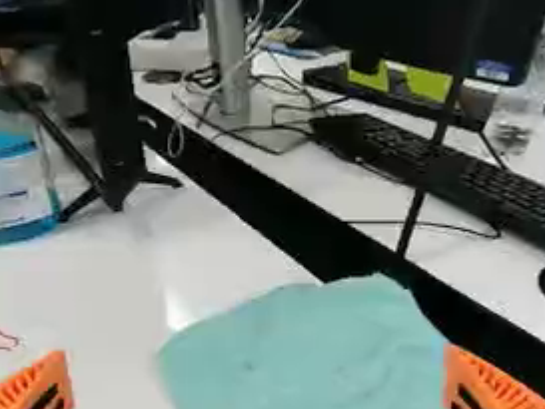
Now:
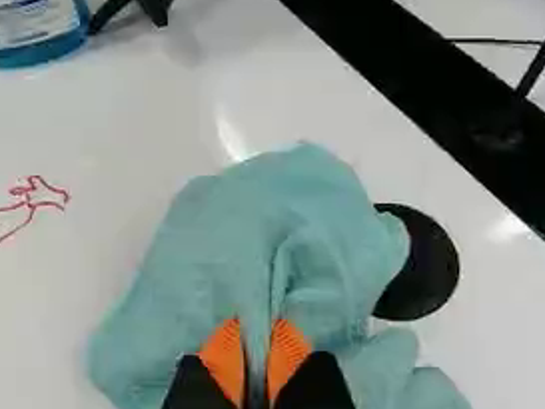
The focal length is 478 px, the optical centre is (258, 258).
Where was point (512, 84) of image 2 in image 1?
[393, 250]
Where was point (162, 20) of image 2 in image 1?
[118, 208]
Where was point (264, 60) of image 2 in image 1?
[200, 239]
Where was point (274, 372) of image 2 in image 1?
moved
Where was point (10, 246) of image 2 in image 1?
out of view
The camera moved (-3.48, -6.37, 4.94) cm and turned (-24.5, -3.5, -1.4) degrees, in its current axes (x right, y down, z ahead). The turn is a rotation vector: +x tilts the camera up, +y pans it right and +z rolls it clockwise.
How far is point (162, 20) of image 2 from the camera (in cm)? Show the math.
In image 1: (118, 208)
Lens distortion: small
Without the rotation = (118, 208) rotated by (24.5, 3.5, 1.4) degrees = (135, -24)
Parallax in y = -24 - 20 = -44 px
Pixels from centre = -24 - 258 = -282 px
Depth = (focal length * move down - pixels from centre * move ahead) / parallax = (478 * (-6.37) - (-282) * 4.94) / (-44) = (-3044.86 - (-1393.08)) / (-44) = -1651.78 / (-44) = 37.5 cm
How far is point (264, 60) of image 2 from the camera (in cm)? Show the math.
In image 1: (200, 239)
Lens distortion: small
Without the rotation = (200, 239) rotated by (24.5, 3.5, 1.4) degrees = (228, 16)
Parallax in y = 16 - 60 = -44 px
Pixels from centre = 16 - 258 = -242 px
Depth = (focal length * move down - pixels from centre * move ahead) / parallax = (478 * (-6.37) - (-242) * 4.94) / (-44) = (-3044.86 - (-1195.48)) / (-44) = -1849.38 / (-44) = 42.0 cm
